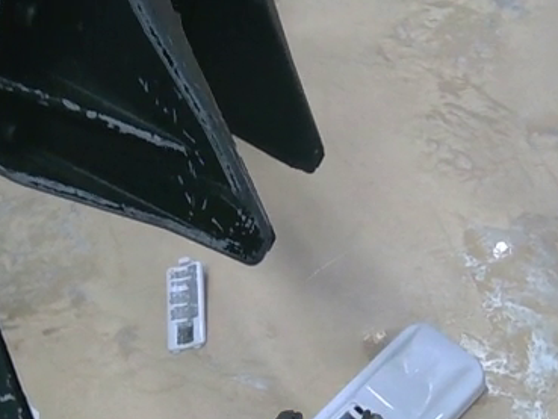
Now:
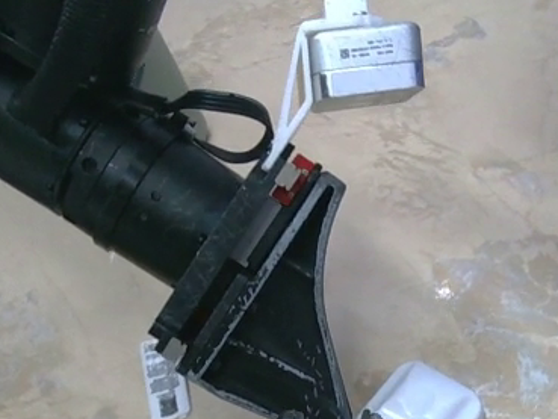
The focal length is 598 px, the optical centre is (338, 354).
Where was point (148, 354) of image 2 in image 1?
[174, 281]
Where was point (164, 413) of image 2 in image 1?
[180, 341]
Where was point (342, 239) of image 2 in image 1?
[380, 191]
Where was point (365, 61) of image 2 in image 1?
moved
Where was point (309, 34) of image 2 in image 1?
moved
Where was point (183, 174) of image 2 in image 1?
moved
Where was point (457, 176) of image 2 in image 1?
[509, 139]
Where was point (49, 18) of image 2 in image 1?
moved
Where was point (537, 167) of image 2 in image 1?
out of view
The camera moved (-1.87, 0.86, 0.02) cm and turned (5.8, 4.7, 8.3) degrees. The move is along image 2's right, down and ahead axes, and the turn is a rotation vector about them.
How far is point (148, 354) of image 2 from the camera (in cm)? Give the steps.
Match in image 1: (174, 281)
Lens distortion: small
Corrected for the turn = (174, 281) rotated by (-5.8, -4.7, -8.3) degrees = (116, 369)
Disparity in x = 116 - 148 = -32 px
Pixels from centre = 116 - 338 = -222 px
Depth = (focal length * move right - pixels from centre * move ahead) / disparity = (598 * (-1.87) - (-222) * 0.02) / (-32) = (-1118.26 - (-4.44)) / (-32) = -1113.82 / (-32) = 34.8 cm
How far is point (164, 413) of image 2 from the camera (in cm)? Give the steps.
Match in image 1: (180, 341)
Lens distortion: small
Corrected for the turn = (180, 341) rotated by (-5.8, -4.7, -8.3) degrees = (130, 429)
Disparity in x = 130 - 164 = -34 px
Pixels from centre = 130 - 338 = -208 px
Depth = (focal length * move right - pixels from centre * move ahead) / disparity = (598 * (-1.87) - (-208) * 0.02) / (-34) = (-1118.26 - (-4.16)) / (-34) = -1114.1 / (-34) = 32.8 cm
